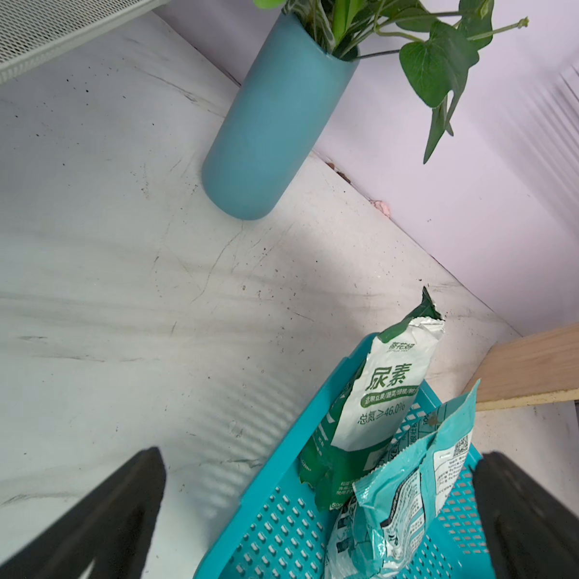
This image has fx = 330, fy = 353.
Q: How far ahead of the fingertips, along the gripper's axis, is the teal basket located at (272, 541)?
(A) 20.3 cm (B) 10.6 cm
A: B
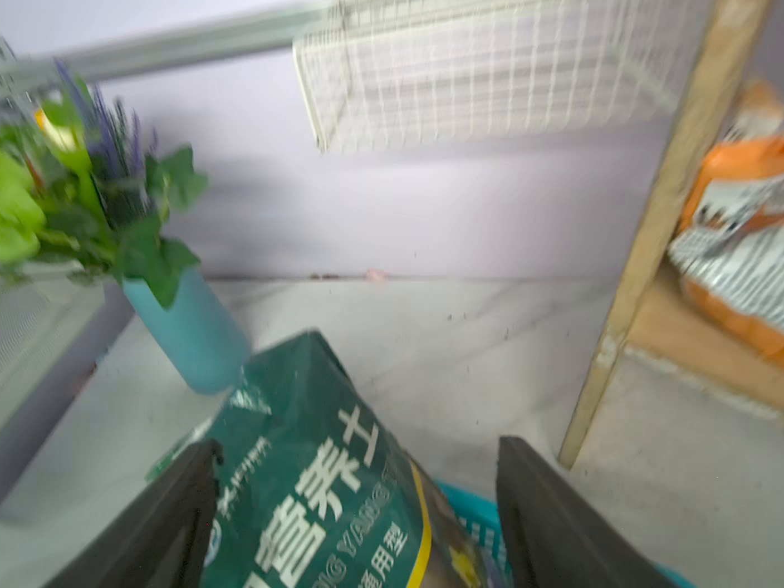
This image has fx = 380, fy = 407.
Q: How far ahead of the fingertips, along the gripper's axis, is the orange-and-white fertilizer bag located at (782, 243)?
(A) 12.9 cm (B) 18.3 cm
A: A
